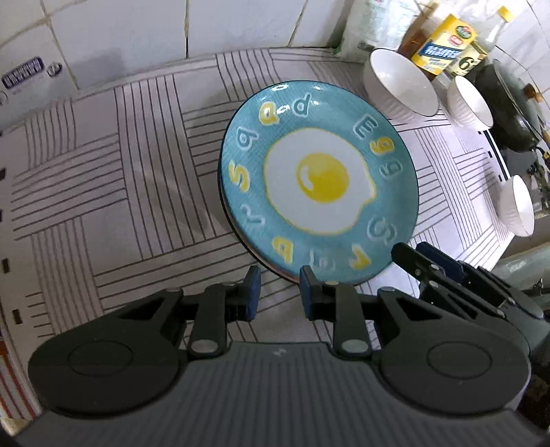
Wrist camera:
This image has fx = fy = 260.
So how far away from us is the line-patterned mat seen at (x=113, y=192) in this picture? Answer: 205 mm.
How far is the line-patterned mat seen at (x=113, y=192) located from the glossy round teal ceramic plate seen at (x=319, y=186)? Answer: 196 mm.
Give me the depth of the surface at (x=319, y=42). Answer: 326 mm.
Of the surface at (x=225, y=117) and the surface at (x=360, y=63), which has the smaller depth? Answer: The surface at (x=225, y=117).
Could you tell me how far apart the surface at (x=225, y=117) and the surface at (x=441, y=321) really are? Answer: 258 mm.
